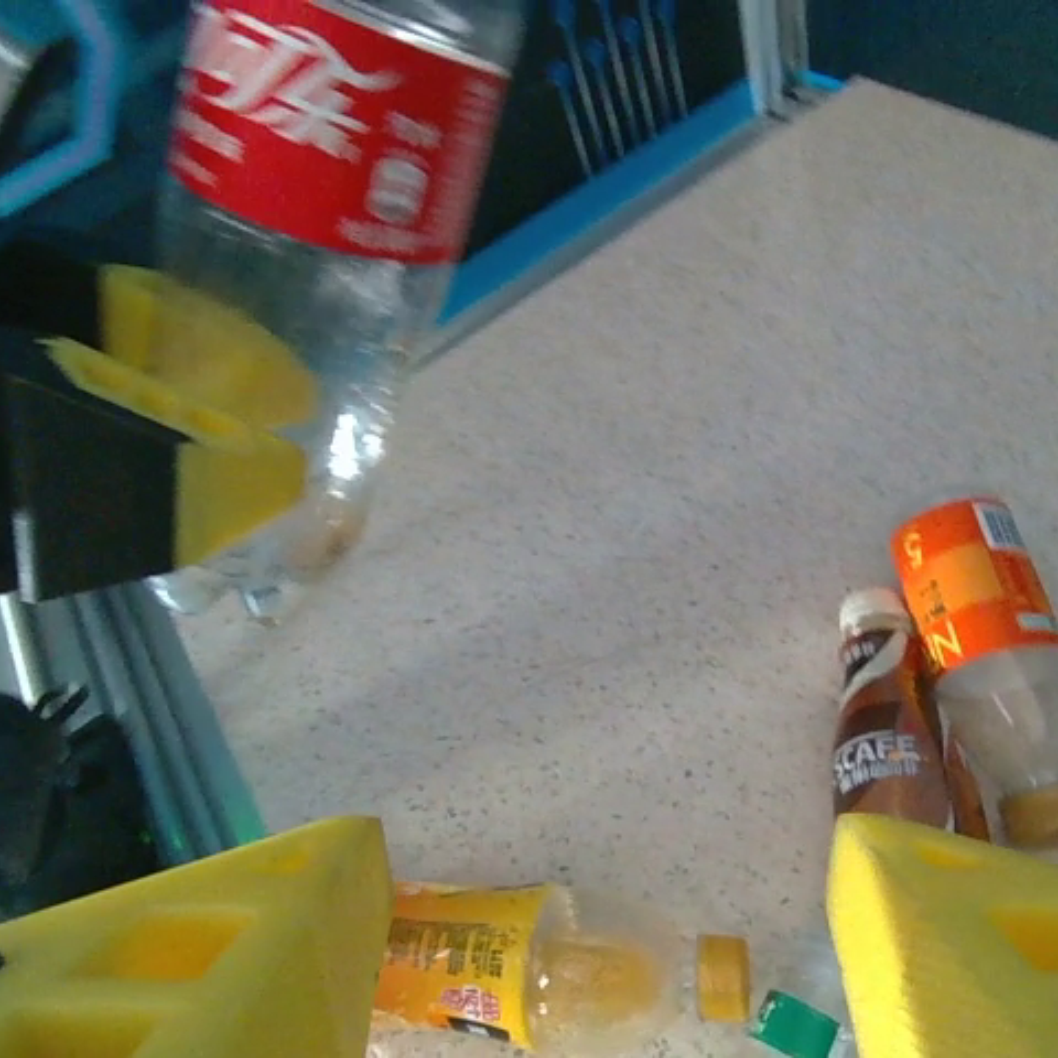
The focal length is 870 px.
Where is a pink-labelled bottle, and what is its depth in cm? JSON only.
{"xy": [333, 120], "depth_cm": 17.8}
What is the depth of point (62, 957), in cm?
6.3
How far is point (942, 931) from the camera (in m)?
0.07
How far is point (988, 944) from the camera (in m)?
0.06
